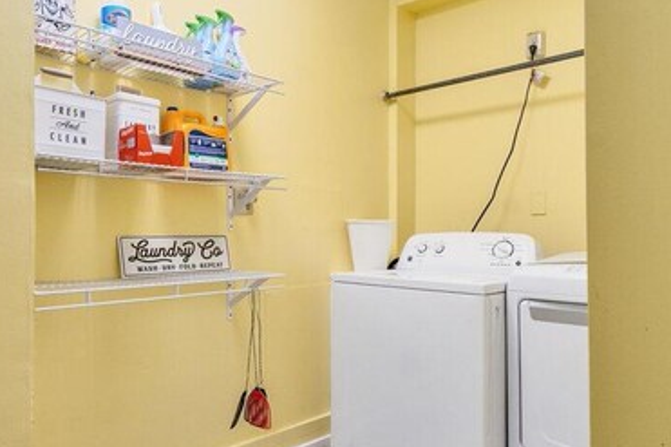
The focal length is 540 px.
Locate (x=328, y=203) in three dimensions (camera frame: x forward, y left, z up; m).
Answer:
(2.48, 0.05, 0.09)

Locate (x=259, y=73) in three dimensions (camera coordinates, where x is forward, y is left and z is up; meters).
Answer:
(2.17, 0.32, 0.61)

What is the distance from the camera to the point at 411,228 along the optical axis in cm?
293

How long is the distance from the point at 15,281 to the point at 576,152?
224cm

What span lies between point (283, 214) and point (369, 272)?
439 millimetres

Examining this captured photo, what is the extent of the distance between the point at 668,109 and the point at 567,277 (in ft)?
4.70

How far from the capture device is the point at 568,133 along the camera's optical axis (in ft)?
8.21

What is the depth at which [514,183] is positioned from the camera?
2.65 m

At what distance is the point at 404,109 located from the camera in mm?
2898

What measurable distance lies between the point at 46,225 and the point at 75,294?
225 mm

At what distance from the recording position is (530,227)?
8.52ft

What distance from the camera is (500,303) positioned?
1.94 m

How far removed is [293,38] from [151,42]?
0.88 m

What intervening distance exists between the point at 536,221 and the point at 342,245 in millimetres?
854

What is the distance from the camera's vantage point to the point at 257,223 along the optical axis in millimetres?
2150

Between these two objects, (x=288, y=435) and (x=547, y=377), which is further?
(x=288, y=435)

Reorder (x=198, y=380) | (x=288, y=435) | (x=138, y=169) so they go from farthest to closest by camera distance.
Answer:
(x=288, y=435) > (x=198, y=380) > (x=138, y=169)

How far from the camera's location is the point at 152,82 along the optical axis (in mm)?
1793

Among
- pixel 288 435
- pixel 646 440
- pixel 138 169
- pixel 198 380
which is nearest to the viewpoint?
pixel 646 440

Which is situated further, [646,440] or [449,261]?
[449,261]

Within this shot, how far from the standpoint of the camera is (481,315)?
1.85 meters

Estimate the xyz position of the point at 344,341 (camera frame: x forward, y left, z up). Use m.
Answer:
(2.17, -0.02, -0.47)

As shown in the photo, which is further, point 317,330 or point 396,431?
point 317,330
